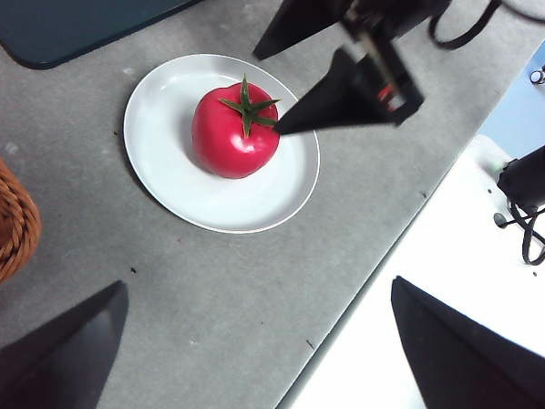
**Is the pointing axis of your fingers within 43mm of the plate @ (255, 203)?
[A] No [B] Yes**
A

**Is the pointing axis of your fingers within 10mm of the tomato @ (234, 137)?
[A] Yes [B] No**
B

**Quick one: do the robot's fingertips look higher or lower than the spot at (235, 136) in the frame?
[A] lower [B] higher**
A

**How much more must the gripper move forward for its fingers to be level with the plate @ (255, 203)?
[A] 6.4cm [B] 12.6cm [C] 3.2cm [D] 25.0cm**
D

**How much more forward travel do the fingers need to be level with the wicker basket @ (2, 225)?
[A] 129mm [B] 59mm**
A

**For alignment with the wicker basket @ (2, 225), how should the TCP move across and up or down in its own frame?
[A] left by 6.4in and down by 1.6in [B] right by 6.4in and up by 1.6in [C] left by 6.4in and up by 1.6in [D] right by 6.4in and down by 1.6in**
A

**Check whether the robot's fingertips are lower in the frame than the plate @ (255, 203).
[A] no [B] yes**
B

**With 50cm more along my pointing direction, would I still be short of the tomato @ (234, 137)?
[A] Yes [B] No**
B

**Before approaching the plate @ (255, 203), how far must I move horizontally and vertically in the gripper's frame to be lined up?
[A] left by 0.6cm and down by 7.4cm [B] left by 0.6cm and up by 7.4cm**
A

